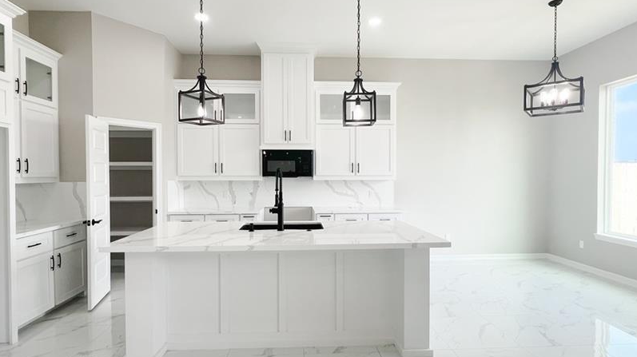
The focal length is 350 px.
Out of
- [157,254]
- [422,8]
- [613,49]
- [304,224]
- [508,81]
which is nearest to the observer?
[157,254]

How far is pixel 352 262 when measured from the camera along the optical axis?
2.66 metres

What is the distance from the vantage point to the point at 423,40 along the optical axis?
459cm

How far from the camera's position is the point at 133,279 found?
7.77 feet

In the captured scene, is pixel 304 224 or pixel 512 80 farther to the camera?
pixel 512 80

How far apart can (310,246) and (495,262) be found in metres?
4.14

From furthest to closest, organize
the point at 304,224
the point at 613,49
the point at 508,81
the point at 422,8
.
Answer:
the point at 508,81, the point at 613,49, the point at 422,8, the point at 304,224

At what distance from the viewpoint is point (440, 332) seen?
9.67 feet

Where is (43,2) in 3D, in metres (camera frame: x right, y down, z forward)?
(-2.81, -1.79, 3.60)

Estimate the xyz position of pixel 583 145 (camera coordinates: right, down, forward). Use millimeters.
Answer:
(3595, -440, 4842)

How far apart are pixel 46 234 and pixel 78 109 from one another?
4.65 feet

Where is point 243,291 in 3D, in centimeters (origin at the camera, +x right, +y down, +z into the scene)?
(-56, 85, 263)

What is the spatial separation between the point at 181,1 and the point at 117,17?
0.91 m

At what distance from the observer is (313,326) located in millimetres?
2664

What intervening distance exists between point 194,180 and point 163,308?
2.65 metres

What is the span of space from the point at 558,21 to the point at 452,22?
1193mm

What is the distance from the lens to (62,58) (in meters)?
3.79

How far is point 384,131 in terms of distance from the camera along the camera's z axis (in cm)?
488

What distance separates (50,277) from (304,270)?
95.4 inches

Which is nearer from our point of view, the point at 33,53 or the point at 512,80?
the point at 33,53

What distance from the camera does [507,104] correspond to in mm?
5372

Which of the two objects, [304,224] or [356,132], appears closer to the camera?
[304,224]

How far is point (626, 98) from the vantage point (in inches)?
172
